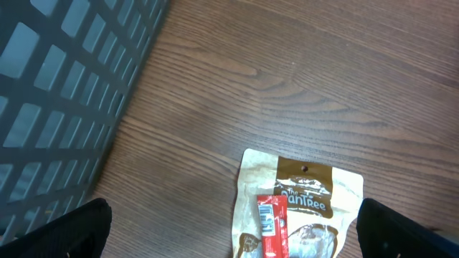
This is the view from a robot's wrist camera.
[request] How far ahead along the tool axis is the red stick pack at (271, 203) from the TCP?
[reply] Close to 127 millimetres.
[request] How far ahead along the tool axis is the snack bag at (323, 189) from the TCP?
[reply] Close to 147 millimetres.
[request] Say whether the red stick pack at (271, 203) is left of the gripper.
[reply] no
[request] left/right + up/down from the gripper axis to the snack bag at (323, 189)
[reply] The in-plane displacement from the gripper axis to the snack bag at (323, 189) amounts to 111 millimetres to the right and 114 millimetres down.
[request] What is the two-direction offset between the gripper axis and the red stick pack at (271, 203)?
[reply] It's 46 millimetres to the right and 116 millimetres down.
